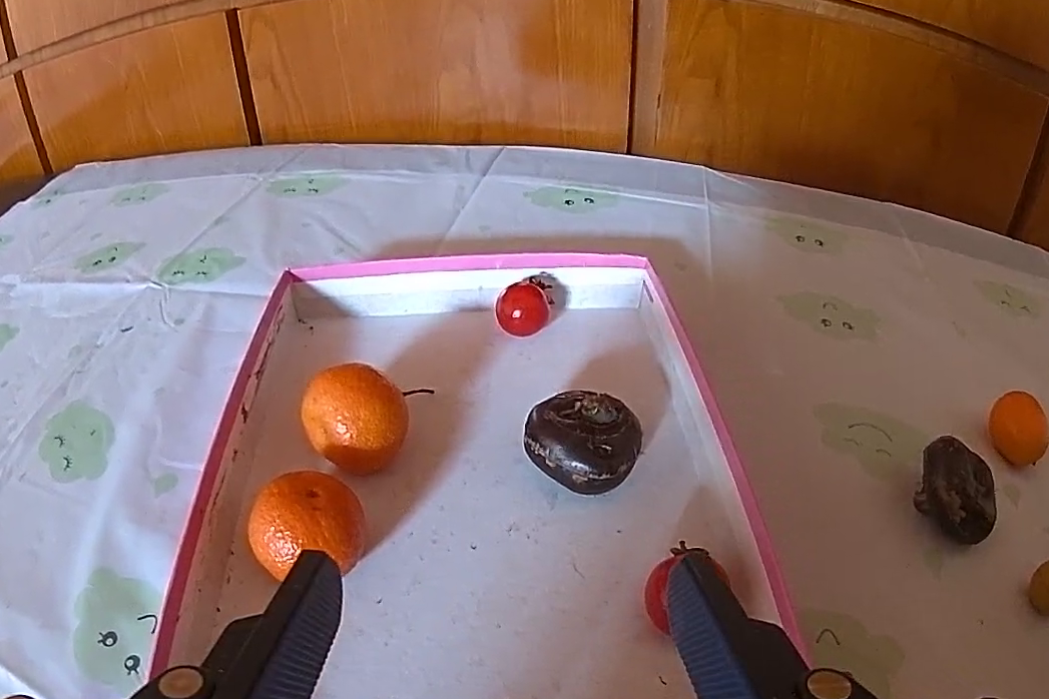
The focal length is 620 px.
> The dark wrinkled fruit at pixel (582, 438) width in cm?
approximately 4.3 cm
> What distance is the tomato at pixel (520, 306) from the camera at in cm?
approximately 28.4 cm
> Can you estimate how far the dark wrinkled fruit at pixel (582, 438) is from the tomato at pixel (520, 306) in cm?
approximately 8.9 cm
